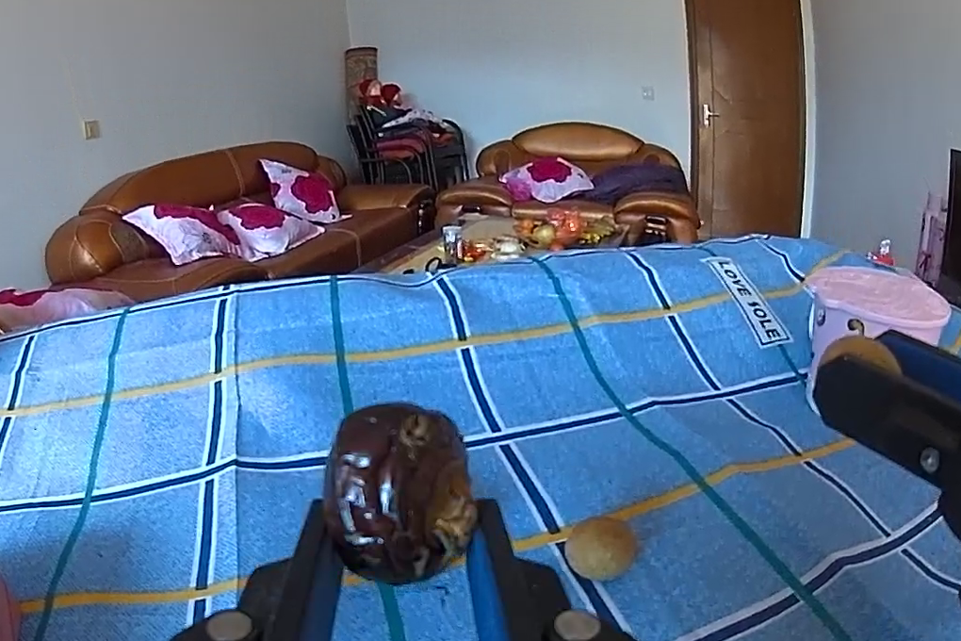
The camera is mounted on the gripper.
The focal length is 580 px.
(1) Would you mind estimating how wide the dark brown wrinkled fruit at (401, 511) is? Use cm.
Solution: 2.8
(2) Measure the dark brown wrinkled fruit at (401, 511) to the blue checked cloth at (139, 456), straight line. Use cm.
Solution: 24.9
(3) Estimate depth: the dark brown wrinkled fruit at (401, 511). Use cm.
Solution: 10.3
